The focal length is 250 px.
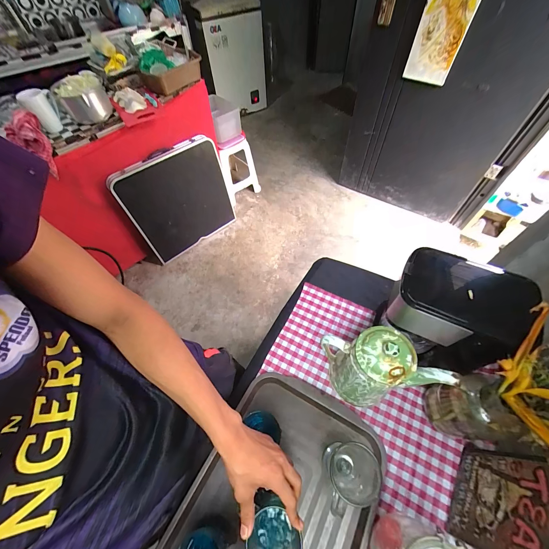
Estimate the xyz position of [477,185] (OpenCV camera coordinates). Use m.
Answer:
(1.137, -0.501, 1.399)

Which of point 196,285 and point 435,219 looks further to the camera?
point 435,219

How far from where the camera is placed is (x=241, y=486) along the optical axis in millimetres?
330

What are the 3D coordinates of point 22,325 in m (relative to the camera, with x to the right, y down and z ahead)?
(-0.202, 0.041, 0.200)

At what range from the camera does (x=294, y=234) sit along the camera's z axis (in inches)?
65.27

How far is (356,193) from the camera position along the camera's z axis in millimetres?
1813

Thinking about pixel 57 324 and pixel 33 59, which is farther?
pixel 33 59

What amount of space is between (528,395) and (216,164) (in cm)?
139.7

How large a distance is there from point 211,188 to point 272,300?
73.5cm

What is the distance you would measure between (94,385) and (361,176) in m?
1.985

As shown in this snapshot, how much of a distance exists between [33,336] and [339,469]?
1.628 ft

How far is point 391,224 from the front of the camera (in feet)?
5.718

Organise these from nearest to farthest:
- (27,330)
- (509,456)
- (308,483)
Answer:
(27,330), (509,456), (308,483)

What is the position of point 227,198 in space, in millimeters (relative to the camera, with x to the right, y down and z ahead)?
(-285, -460, 1512)

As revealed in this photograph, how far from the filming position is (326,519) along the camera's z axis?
0.443 metres

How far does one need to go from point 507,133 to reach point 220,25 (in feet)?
5.044

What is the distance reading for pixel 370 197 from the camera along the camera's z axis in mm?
1791

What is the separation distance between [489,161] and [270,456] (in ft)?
6.042

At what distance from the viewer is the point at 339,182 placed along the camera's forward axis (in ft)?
6.249

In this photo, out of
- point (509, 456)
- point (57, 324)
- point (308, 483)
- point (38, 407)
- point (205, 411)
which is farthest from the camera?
point (308, 483)

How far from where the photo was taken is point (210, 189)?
4.722ft

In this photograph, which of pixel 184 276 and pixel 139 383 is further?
pixel 184 276

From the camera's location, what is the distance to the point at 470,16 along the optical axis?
1147 millimetres
